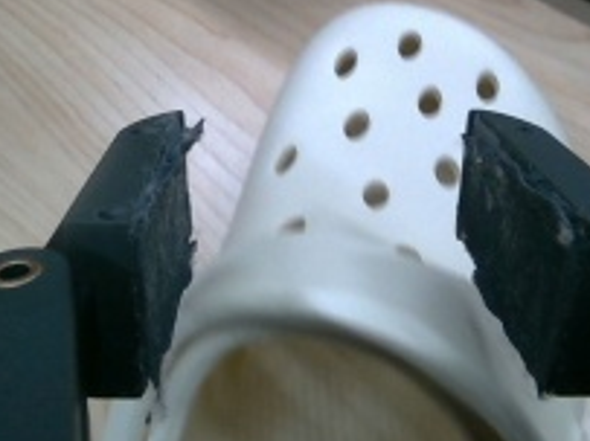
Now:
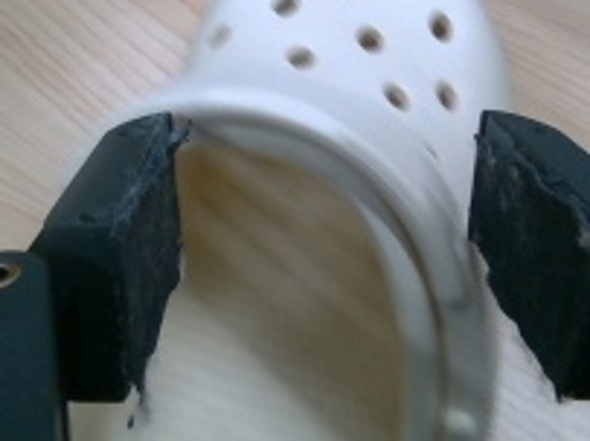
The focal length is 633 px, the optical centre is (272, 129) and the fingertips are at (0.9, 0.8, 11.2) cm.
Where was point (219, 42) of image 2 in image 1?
[286, 165]
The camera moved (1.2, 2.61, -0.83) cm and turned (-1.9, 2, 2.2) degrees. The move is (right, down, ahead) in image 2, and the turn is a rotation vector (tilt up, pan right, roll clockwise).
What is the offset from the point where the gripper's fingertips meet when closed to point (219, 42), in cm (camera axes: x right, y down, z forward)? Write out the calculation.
In image 1: (286, 165)
Lens distortion: small
Corrected for the turn = (286, 165) rotated by (1.9, -2, -2.2) degrees = (265, 144)
Disparity in y = 144 − 42 = 102 px
Pixels from centre = 144 − 129 = 15 px
Depth = (focal length × move down − pixels from centre × move ahead) / disparity = (633 × 2.61 − 15 × (-0.83)) / 102 = (1652.13 − (-12.45)) / 102 = 1664.58 / 102 = 16.3 cm
Right of the camera = (x − centre x) × depth / focal length = (219 − 272) × 16.3 / 633 = -1.4 cm
Down from the camera = (y − centre y) × depth / focal length = (42 − 129) × 16.3 / 633 = -2.2 cm
From the fingertips = (right, down, depth) − fingertips = (-1.4, -2.2, 16.3) − (0.9, 0.8, 11.2) = (-2.3, -3.0, 5.1) cm
Is that point where the fingertips would close? no
